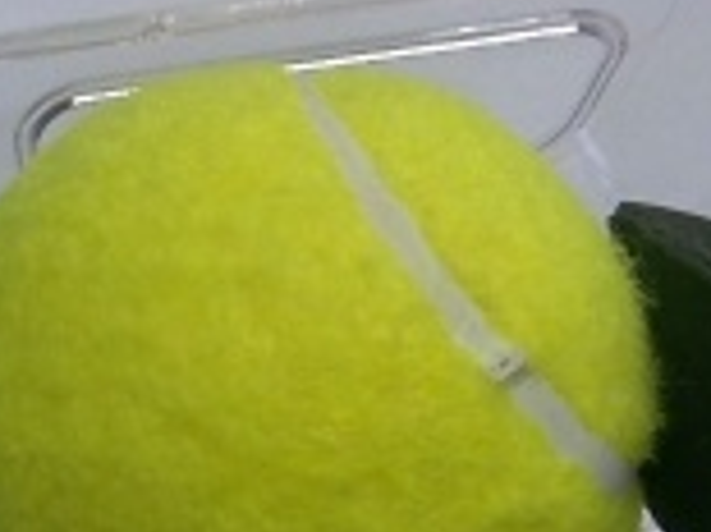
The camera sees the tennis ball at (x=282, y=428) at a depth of 2.3 inches.
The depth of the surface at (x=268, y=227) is 2.5 inches.
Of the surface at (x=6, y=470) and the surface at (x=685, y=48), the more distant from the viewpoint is the surface at (x=685, y=48).
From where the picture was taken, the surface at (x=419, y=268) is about 2.5 inches away.
